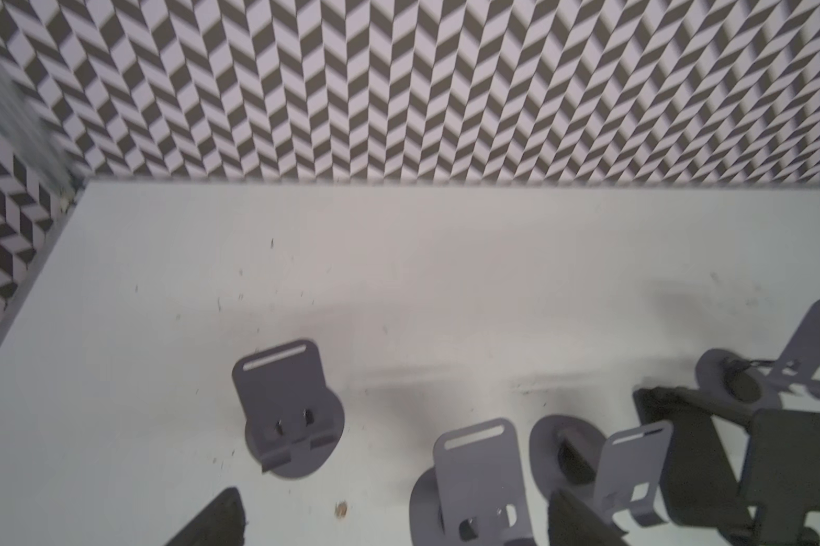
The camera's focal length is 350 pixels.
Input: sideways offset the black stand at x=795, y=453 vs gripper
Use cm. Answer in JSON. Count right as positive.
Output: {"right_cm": 29.3}
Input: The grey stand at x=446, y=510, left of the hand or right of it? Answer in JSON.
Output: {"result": "right"}
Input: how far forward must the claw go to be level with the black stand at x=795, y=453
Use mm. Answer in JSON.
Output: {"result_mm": 112}
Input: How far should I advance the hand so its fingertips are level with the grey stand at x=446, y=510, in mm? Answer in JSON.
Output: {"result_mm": 83}
